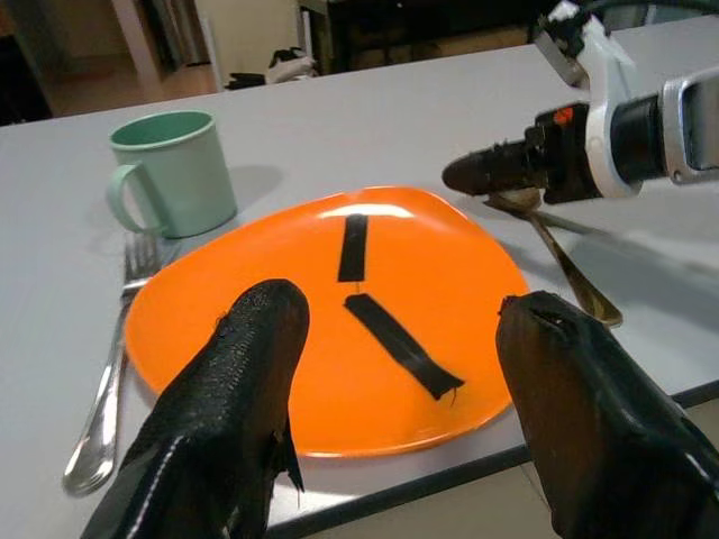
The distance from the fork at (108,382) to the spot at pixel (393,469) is 6 inches.
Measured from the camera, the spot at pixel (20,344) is 11 inches away.
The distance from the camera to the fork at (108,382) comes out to 10 inches.
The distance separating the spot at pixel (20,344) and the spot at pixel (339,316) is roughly 8 inches.
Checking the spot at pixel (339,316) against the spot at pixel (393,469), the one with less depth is the spot at pixel (393,469).
